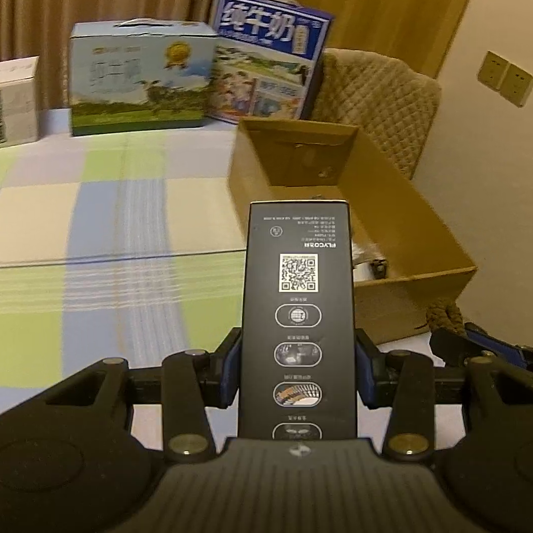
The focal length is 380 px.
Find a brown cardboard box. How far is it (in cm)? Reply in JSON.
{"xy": [282, 160], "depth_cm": 62.1}
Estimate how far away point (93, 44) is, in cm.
51.3
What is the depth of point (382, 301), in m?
0.379
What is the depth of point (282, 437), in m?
0.118
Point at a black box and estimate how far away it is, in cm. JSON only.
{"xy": [298, 372], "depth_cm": 12.8}
